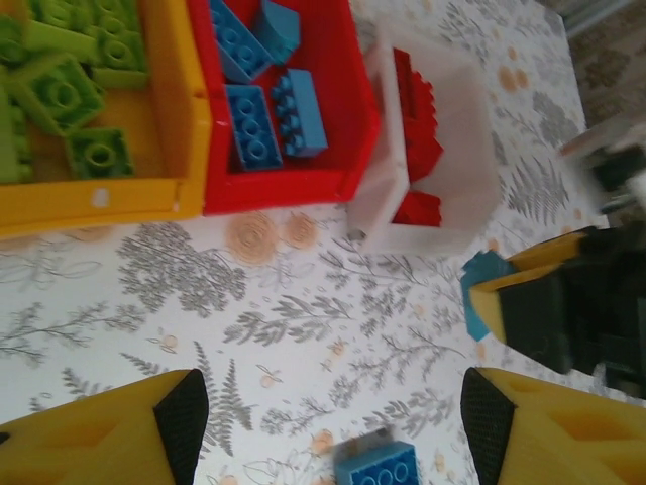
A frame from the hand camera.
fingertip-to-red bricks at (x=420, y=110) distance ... 29.3 centimeters
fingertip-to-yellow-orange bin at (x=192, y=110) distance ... 17.0 centimeters
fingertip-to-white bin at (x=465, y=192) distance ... 31.7 centimeters
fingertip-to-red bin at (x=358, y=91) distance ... 23.4 centimeters
